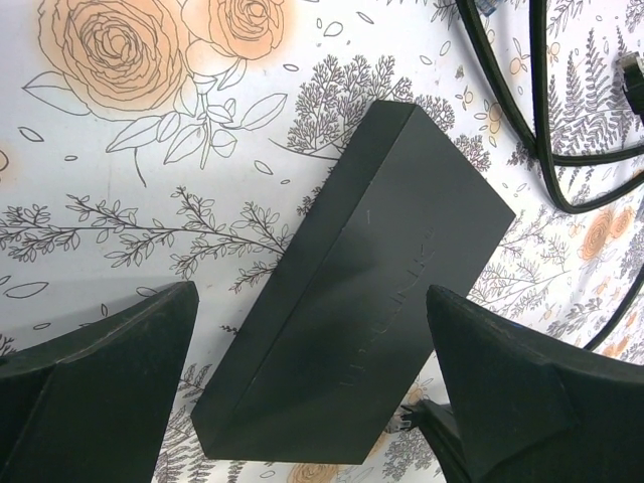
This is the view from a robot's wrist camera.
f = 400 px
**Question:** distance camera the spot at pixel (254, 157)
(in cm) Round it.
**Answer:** Looks like 15 centimetres.

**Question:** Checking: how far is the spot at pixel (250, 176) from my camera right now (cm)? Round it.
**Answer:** Somewhere near 15 centimetres.

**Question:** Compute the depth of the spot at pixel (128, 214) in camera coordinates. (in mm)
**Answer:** 130 millimetres.

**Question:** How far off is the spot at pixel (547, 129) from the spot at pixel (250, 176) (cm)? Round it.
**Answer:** Estimated: 17 centimetres.

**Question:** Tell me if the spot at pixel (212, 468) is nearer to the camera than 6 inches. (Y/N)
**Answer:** N

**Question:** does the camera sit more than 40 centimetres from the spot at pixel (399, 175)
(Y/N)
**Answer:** N

